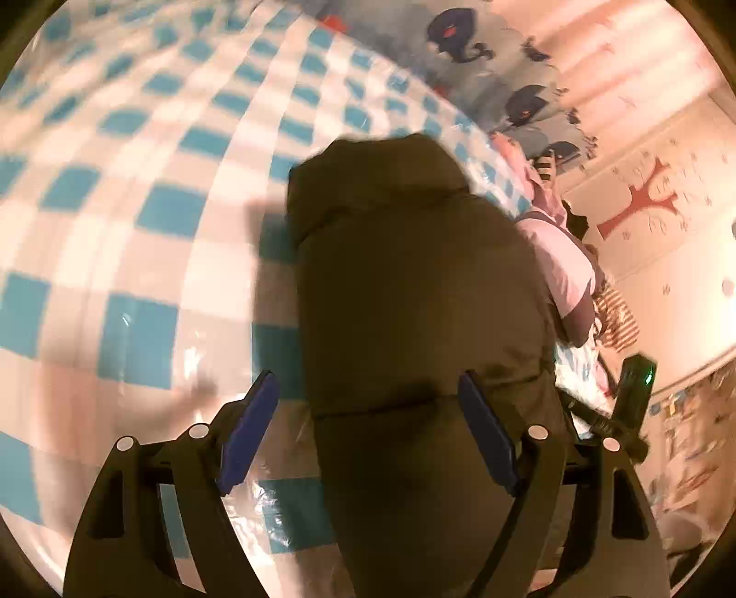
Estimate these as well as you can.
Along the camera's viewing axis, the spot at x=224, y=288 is 21 cm out.
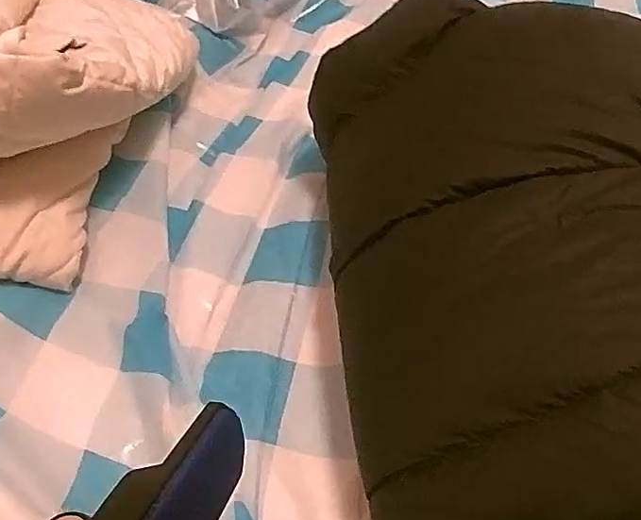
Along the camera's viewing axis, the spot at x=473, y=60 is 30 cm out.
